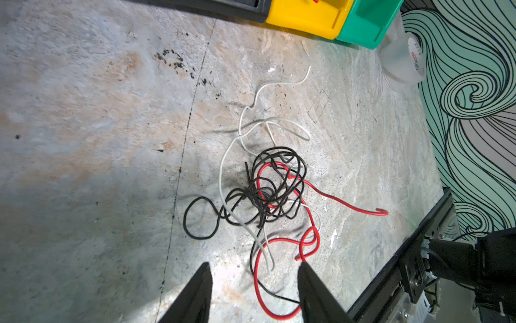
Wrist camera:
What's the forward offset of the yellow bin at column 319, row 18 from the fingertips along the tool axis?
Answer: 195 millimeters.
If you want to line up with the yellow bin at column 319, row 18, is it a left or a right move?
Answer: Right.
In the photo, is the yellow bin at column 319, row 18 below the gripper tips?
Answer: No.
